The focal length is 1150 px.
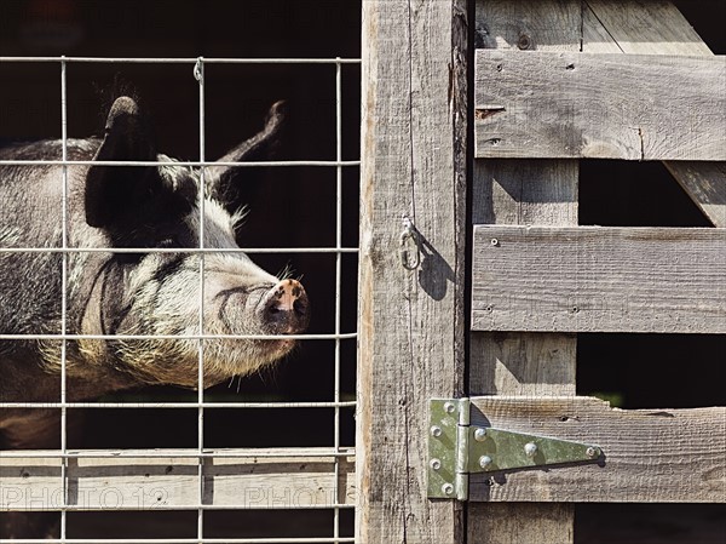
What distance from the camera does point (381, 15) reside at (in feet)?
6.85

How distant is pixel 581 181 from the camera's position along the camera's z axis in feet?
21.4

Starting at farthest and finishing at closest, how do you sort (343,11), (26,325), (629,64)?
1. (343,11)
2. (26,325)
3. (629,64)

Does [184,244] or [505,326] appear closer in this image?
[505,326]

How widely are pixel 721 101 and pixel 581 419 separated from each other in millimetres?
634

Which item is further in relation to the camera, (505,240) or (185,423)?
(185,423)

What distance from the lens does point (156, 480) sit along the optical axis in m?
2.25

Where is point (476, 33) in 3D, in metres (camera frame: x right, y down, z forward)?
(0.21, -0.44, 2.12)

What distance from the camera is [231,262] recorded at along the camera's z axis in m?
3.31

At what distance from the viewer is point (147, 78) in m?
6.20

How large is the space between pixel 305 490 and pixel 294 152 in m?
4.10

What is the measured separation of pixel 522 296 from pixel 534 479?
34 centimetres

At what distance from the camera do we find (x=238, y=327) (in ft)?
10.1

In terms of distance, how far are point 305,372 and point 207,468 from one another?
14.4 ft

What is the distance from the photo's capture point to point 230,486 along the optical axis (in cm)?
225

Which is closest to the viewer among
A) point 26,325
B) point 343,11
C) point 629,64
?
point 629,64

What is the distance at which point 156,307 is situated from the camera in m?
3.27

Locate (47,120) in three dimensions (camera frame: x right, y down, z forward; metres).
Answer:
(-1.57, -0.75, 5.69)

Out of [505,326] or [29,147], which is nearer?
[505,326]

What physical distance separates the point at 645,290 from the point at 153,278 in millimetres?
1652

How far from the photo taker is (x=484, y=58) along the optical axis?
2074 mm

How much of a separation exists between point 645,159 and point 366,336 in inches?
23.7

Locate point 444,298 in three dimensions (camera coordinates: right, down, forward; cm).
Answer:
(15, 5, 211)
